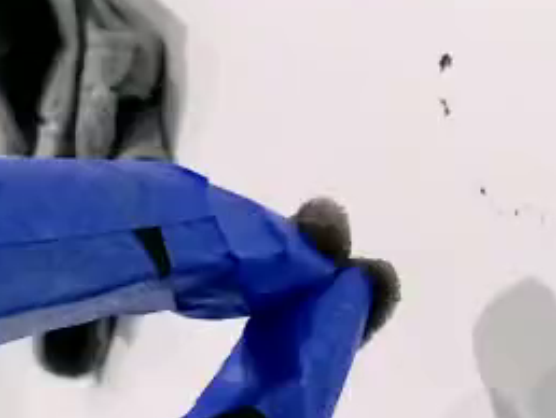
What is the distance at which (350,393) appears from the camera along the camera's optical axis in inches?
7.36

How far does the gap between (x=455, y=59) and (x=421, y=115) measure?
1.3 cm

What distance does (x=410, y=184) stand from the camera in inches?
6.86

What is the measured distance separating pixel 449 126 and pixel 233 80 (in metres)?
0.103

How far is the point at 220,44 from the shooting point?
0.880 ft

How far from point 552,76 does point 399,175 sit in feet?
0.145

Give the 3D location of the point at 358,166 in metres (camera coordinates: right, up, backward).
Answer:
(0.016, 0.008, -0.192)

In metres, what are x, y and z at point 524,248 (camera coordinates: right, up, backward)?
(0.037, -0.006, -0.143)

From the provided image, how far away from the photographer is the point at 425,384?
0.538 feet

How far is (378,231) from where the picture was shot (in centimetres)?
18.3

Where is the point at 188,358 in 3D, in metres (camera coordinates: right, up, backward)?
(-0.023, -0.040, -0.269)

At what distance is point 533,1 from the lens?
14.6 cm

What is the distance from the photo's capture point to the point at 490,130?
15.3 centimetres

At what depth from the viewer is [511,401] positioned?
142 mm

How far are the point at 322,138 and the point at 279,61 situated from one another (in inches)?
1.30

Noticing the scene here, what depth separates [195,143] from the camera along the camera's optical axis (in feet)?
0.919
